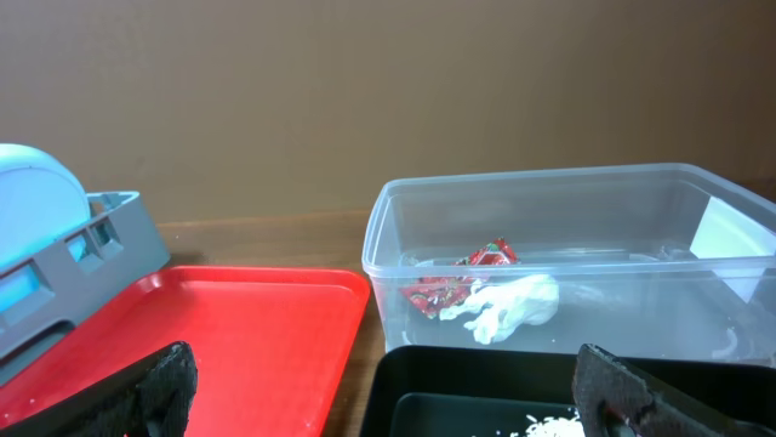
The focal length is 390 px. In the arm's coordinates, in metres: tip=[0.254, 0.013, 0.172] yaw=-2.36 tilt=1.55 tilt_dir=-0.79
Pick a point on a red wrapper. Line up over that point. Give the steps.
Red wrapper: at (434, 293)
Going straight down, the gripper lands: below the picture
Error right in the picture ≈ 0.026 m
Error up in the picture ≈ 0.162 m
Picture right, in the arm's axes = (cos(yaw), sin(yaw)) = (cos(-2.36), sin(-2.36)) = (-0.710, -0.704)
Picture up, in the arm's axes = (-sin(yaw), cos(yaw)) = (0.704, -0.710)
Move = error right × picture right + error up × picture up = 0.026 × (-0.710, -0.704) + 0.162 × (0.704, -0.710) = (0.096, -0.133) m
New position = tip + move = (0.254, 0.013) + (0.096, -0.133) = (0.350, -0.120) m
Distance to move = √(0.096² + (-0.133)²) = 0.164 m
Lined up before moving (within 0.02 m)? 0.164 ≥ 0.02, so no
